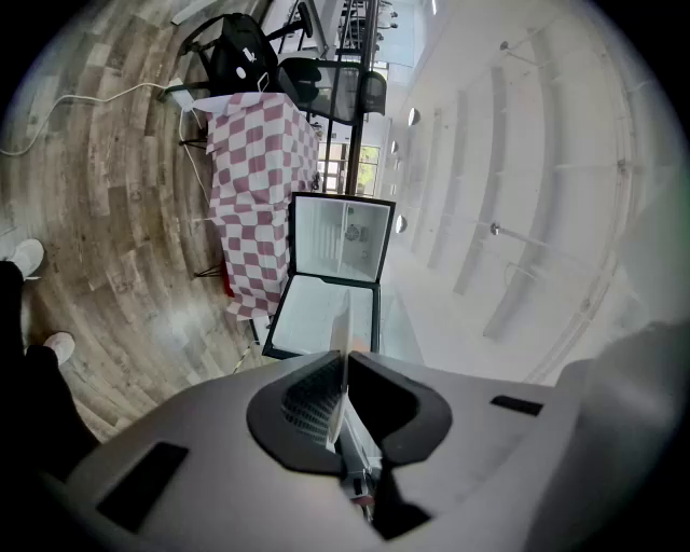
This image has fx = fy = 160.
**Hey, which is nearer the camera, the spot at pixel (262, 237) or the spot at pixel (220, 405)?
[1] the spot at pixel (262, 237)
[2] the spot at pixel (220, 405)**
2

**The spot at pixel (202, 205) — depth?
[1] 0.88m
[2] 1.33m**
1

**Tell which is farther away: the spot at pixel (364, 258) or the spot at pixel (314, 291).
[1] the spot at pixel (364, 258)
[2] the spot at pixel (314, 291)**
1

**Report the depth value at the spot at pixel (246, 358).
[1] 0.42m
[2] 0.20m
[3] 1.72m
[4] 0.84m**
3

**what is distance of the spot at pixel (225, 348) to the camera
[1] 1.87m
[2] 0.67m
[3] 0.94m
[4] 1.33m**
4

